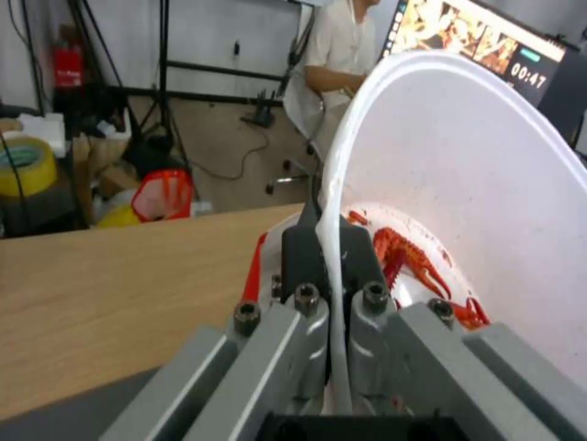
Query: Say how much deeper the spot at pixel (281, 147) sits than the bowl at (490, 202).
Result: 258 centimeters
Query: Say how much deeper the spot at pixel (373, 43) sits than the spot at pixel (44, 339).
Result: 156 centimeters
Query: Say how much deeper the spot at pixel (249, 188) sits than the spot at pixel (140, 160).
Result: 41 centimeters
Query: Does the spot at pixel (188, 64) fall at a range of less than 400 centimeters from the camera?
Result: yes
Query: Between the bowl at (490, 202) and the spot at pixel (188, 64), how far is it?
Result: 278 centimeters
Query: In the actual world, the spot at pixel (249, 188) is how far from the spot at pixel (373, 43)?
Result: 114 centimeters
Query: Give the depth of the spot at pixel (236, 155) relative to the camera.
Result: 247 centimeters
